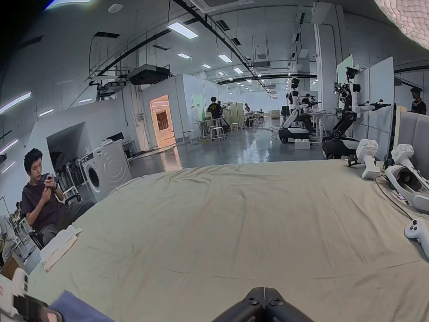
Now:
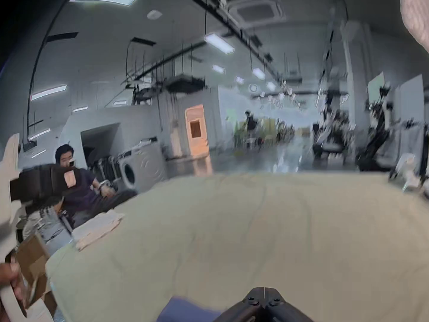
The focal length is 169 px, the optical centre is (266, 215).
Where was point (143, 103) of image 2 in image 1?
[107, 98]
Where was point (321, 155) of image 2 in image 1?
[288, 140]
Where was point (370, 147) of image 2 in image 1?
[336, 130]
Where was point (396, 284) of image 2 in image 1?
[325, 305]
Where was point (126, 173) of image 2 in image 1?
[90, 177]
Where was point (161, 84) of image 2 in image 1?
[125, 76]
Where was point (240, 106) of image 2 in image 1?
[206, 93]
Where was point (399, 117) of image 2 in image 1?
[368, 99]
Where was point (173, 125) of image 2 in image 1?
[138, 118]
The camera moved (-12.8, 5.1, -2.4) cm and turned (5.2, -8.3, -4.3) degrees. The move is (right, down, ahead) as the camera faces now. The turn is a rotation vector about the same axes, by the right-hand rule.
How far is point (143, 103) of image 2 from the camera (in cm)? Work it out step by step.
Same point in image 1: (107, 98)
Lens distortion: too large to triangulate
Estimated depth ~ 482.5 cm
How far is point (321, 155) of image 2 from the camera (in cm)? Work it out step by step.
Same point in image 1: (288, 140)
Lens distortion: too large to triangulate
Estimated depth ~ 366.0 cm
